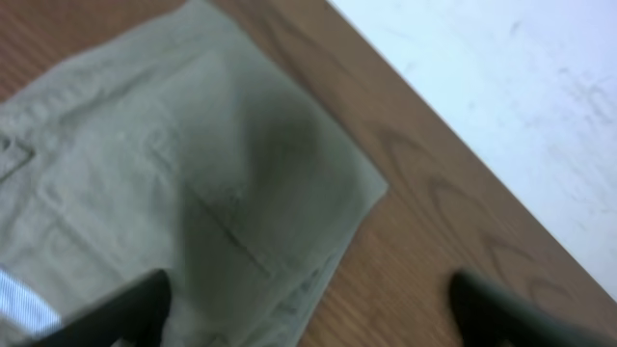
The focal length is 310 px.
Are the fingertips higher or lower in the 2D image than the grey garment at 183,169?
lower
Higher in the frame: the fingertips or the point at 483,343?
the fingertips
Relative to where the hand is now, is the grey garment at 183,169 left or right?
left
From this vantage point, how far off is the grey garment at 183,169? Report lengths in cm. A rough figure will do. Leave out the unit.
23
